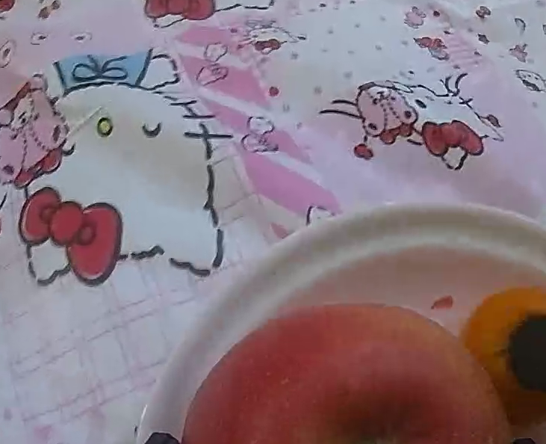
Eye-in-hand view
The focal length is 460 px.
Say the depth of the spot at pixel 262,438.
Approximately 7.8 cm
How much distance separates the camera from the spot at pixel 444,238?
Approximately 15.2 cm
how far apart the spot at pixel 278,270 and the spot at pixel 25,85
Approximately 18.0 cm
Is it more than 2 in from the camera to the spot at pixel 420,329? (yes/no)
Yes
